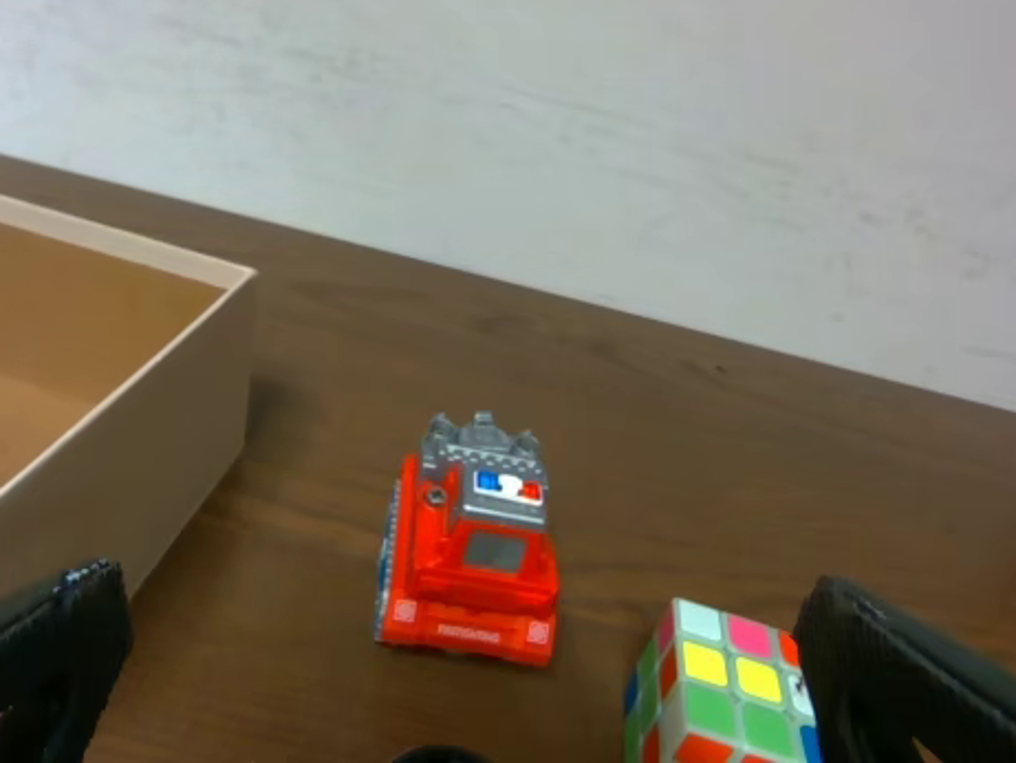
the red toy longest visible dimension (mm) ... 103
the multicoloured plastic puzzle cube at (715, 693) or the red toy nearer camera ... multicoloured plastic puzzle cube
distance the multicoloured plastic puzzle cube at (715, 693) to the red toy at (470, 583) (mm) ... 90
